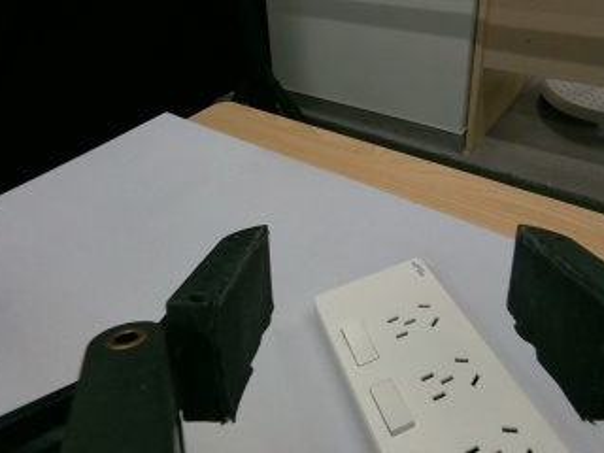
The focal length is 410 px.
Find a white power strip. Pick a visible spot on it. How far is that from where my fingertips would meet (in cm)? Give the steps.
Where the fingertips would meet: at (388, 250), depth ≈ 11.2 cm
White power strip: at (440, 401), depth ≈ 22.3 cm
Ahead = object depth - fingertip depth = 22.3 - 11.2 = 11.1 cm
Right of the fingertips ≈ 3.7 cm
Down from the fingertips ≈ 8.9 cm
Total distance = √(ahead² + right² + down²) = √(11.1² + 3.7² + 8.9²) = 14.7 cm
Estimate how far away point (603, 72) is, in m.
1.170
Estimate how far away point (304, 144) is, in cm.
52.4
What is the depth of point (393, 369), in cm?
24.0
